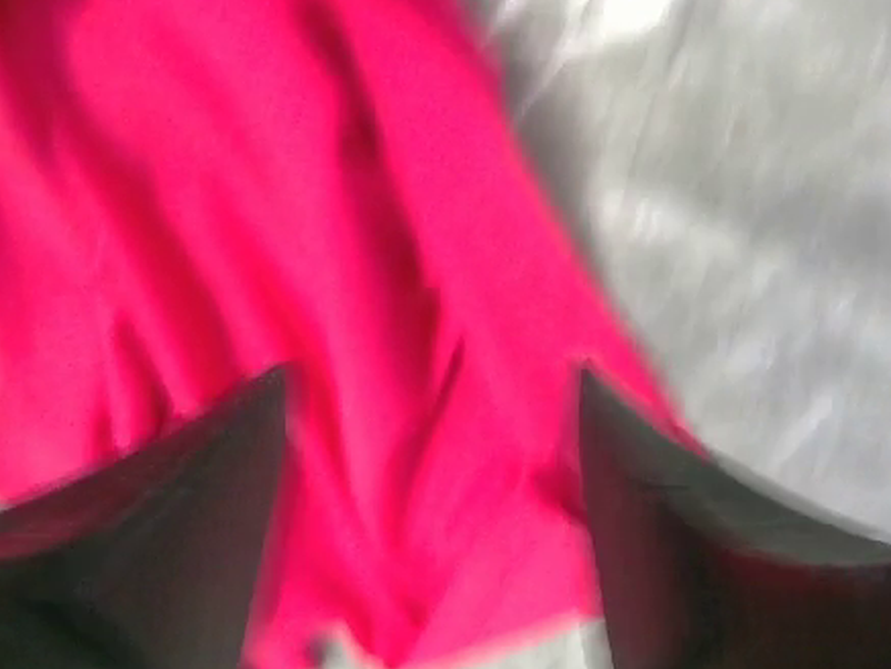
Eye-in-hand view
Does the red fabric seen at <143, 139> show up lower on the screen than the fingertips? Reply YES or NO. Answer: NO.
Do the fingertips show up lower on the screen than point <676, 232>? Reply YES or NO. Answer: YES.
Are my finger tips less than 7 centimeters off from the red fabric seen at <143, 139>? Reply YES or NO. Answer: NO.
